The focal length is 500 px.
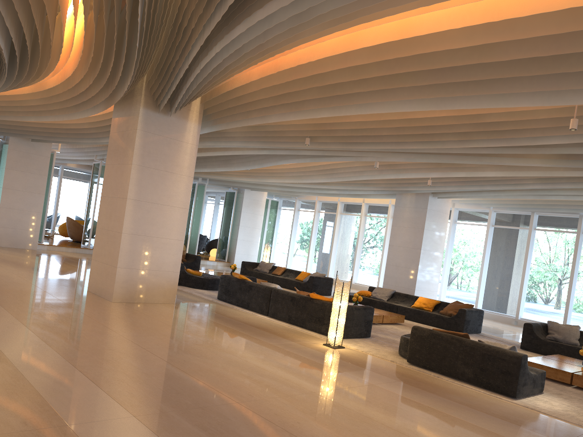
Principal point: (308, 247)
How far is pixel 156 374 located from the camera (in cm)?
519

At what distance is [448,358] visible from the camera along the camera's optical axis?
6935mm

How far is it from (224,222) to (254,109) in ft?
47.4

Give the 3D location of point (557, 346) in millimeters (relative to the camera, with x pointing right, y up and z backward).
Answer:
(4922, -1964, -9994)

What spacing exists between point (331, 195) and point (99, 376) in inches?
611

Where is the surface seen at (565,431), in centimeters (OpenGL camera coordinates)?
(270, -193, -532)

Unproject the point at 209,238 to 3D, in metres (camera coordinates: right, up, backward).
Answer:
(-5.60, 0.50, -28.48)

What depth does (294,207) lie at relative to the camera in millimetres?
23838

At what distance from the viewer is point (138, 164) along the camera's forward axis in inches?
358

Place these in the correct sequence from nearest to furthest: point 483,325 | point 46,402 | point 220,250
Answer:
1. point 46,402
2. point 483,325
3. point 220,250

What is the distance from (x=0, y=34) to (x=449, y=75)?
18.4ft

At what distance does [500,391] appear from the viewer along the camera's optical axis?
6.38 m

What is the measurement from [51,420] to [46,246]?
1547 centimetres

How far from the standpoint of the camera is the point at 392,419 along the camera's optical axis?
4.87 m

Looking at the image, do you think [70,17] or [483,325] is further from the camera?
[483,325]

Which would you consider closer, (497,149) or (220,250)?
(497,149)

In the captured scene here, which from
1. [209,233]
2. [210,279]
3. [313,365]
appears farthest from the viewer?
[209,233]

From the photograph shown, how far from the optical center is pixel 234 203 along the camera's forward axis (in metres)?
22.4

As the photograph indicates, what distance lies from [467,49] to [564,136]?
260cm

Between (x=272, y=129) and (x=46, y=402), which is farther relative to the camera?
(x=272, y=129)

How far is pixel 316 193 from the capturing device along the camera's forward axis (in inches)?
794

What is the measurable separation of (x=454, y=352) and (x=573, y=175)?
4.69m

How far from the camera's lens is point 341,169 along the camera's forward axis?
14.2 m
